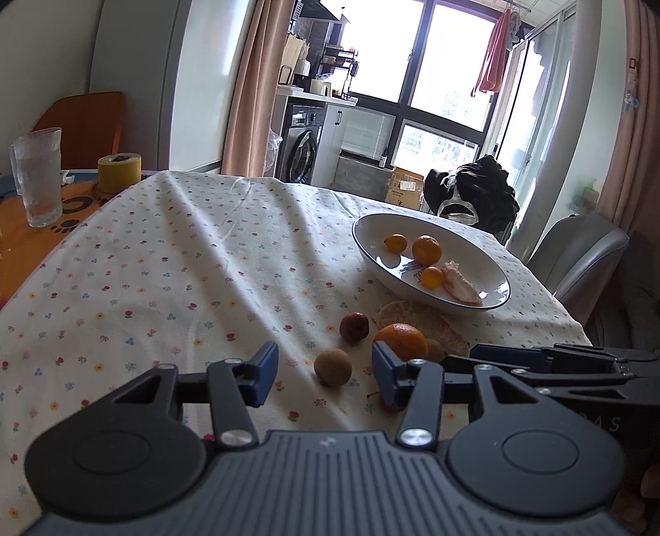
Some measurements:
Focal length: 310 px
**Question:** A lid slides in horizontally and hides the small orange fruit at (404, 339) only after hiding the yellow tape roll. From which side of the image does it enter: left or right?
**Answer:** Left.

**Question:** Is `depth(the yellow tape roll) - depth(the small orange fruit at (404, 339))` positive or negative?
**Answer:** Positive.

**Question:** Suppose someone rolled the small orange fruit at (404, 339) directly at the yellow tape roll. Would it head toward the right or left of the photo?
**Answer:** Left.

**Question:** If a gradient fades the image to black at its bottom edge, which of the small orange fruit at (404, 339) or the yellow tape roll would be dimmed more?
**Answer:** The small orange fruit.

